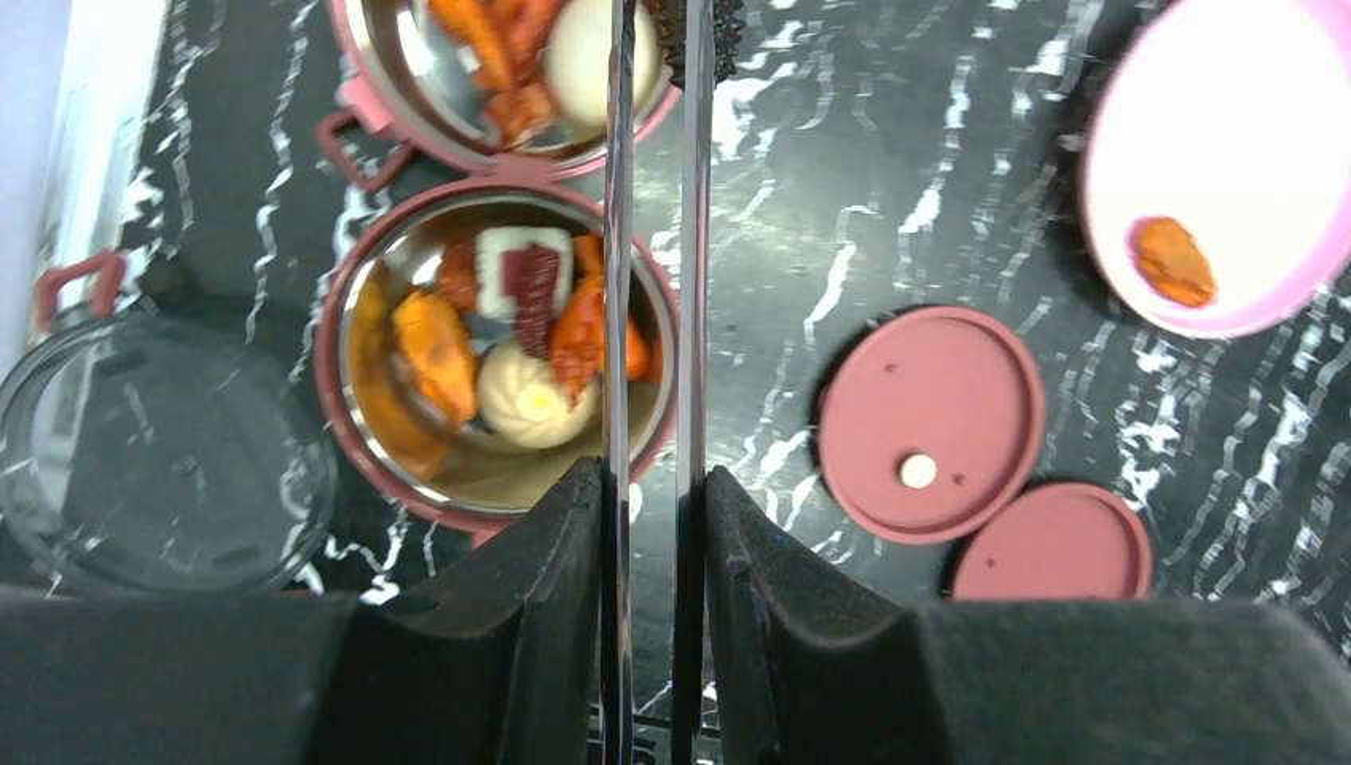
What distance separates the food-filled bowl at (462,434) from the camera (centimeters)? That's 35.9 centimeters.
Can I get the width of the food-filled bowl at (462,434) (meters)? Somewhere near 0.102 meters.
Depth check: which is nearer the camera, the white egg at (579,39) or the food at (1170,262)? The white egg is closer to the camera.
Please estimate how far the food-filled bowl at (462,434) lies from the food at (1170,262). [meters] Roughly 0.415 meters.
